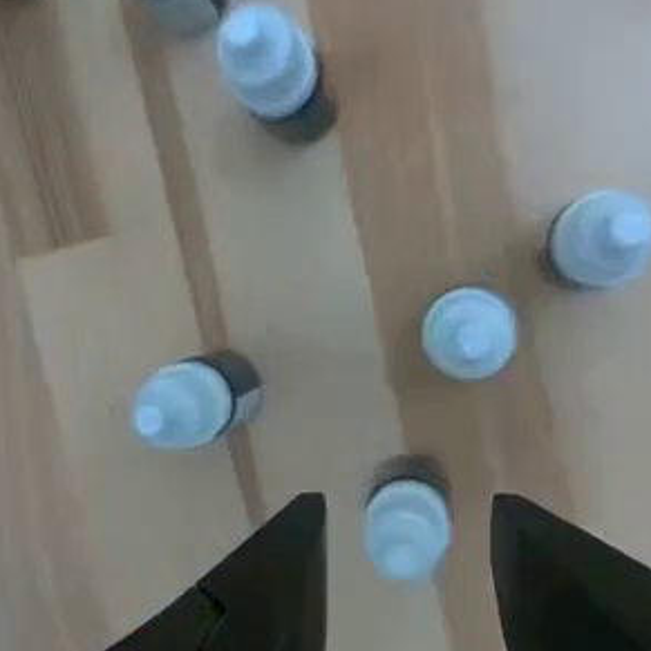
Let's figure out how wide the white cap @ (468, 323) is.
0.017m
